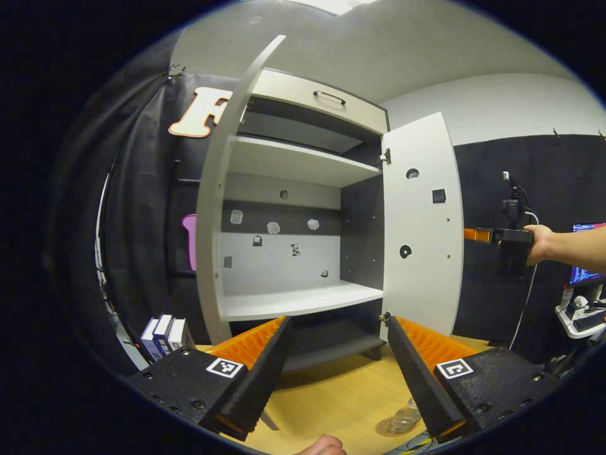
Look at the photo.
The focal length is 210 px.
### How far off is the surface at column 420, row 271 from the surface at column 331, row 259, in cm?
39.4 cm

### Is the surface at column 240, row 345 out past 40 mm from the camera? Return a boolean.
true

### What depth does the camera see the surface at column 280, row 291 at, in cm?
61.5 cm

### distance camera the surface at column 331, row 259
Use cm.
79.6 cm

